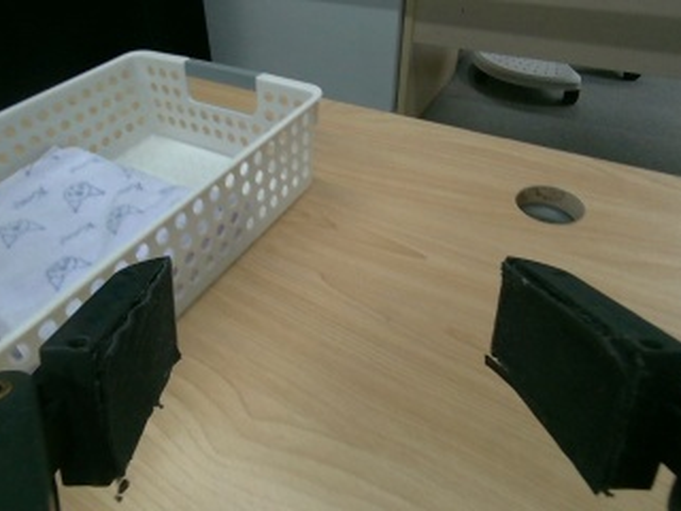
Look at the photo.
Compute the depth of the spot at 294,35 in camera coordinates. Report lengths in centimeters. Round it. 141 cm.
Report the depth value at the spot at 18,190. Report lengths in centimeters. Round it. 33 cm.
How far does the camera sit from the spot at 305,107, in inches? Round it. 13 in.
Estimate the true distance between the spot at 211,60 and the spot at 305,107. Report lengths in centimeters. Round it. 139 cm.
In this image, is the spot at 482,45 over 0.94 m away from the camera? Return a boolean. True
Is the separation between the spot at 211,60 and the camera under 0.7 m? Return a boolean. False
